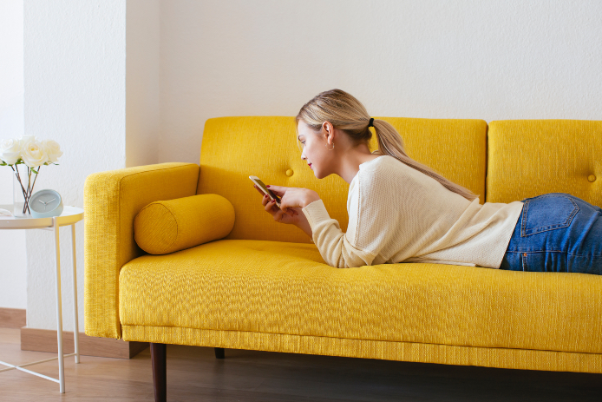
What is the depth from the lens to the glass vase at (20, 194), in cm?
156.2
